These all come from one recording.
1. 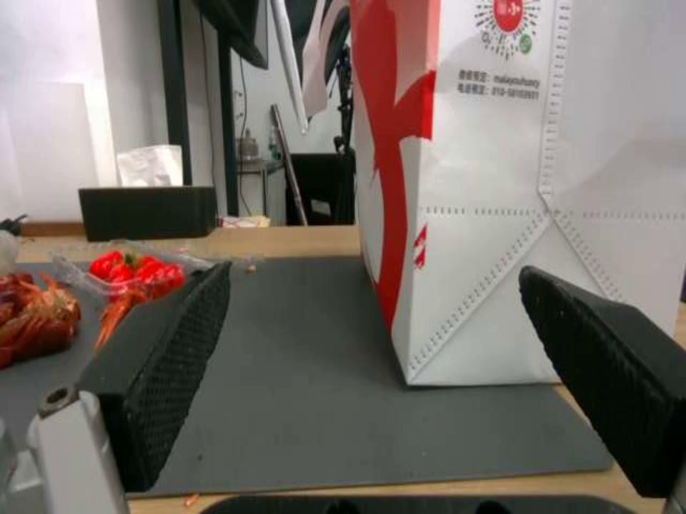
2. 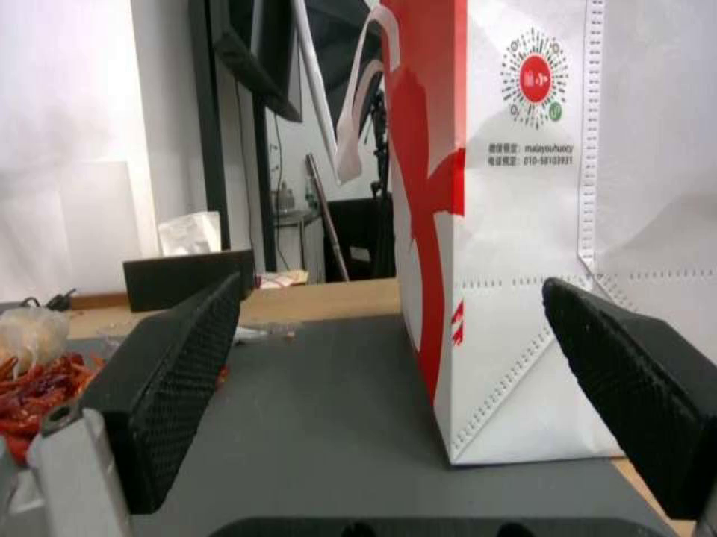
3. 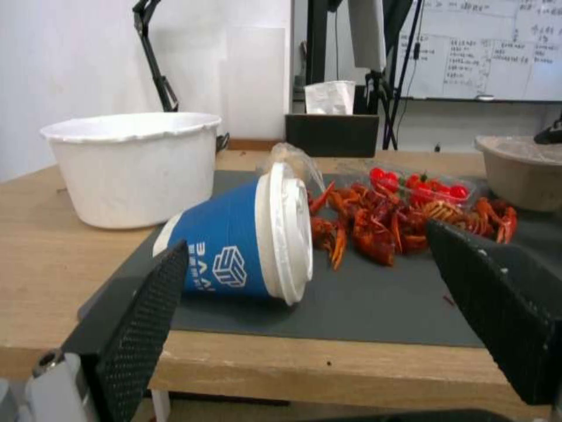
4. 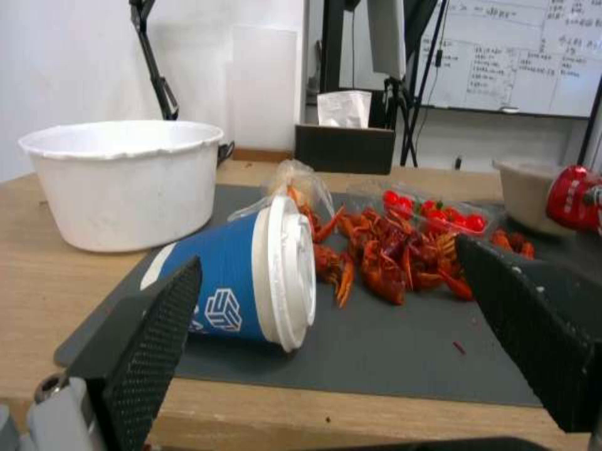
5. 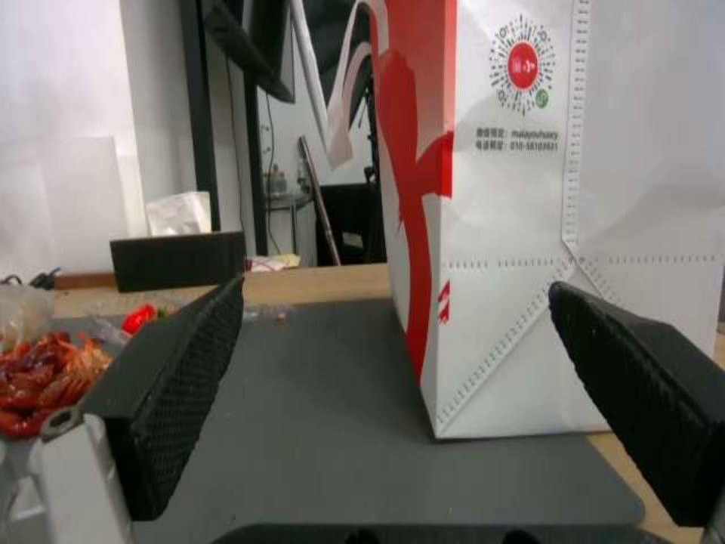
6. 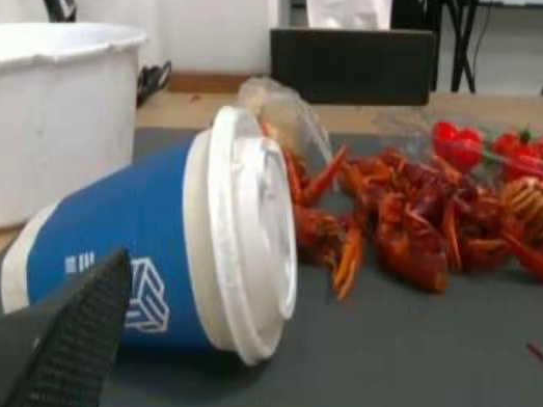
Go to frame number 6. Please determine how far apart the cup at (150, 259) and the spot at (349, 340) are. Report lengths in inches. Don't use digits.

four inches

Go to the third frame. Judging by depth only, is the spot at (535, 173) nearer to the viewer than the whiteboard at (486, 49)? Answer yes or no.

yes

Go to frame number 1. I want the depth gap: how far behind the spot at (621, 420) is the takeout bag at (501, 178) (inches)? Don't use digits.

six inches

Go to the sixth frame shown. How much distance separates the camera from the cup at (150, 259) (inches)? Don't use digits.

eight inches

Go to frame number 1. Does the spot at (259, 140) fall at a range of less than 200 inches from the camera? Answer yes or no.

yes

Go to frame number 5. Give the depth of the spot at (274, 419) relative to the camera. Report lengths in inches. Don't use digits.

twelve inches

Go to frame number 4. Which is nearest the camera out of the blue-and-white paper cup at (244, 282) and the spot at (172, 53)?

the blue-and-white paper cup at (244, 282)

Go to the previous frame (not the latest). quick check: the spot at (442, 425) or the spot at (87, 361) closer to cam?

the spot at (442, 425)

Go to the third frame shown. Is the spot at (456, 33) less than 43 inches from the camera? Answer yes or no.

no

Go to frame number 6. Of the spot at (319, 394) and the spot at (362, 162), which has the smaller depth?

the spot at (319, 394)

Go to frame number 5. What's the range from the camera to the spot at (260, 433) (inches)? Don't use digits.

twelve inches

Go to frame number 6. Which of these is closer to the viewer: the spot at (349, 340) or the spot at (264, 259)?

the spot at (264, 259)

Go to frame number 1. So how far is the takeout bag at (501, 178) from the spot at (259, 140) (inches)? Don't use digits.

one hundred inches

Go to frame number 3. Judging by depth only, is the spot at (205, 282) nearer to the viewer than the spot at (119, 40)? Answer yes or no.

yes

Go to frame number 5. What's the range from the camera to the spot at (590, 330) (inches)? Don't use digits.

four inches

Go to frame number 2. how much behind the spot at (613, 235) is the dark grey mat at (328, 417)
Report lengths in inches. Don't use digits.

four inches

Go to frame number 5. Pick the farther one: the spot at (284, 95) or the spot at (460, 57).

the spot at (284, 95)

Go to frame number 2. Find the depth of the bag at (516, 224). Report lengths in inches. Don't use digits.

nine inches

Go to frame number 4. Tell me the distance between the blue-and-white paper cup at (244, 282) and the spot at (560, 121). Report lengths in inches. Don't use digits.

one hundred thirty-four inches

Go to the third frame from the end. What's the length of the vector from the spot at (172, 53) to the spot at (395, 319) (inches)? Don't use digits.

twenty-nine inches

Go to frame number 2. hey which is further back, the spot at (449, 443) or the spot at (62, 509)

the spot at (449, 443)

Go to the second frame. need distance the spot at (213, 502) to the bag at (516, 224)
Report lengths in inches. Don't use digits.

ten inches

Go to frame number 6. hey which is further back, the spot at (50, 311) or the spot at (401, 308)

the spot at (401, 308)

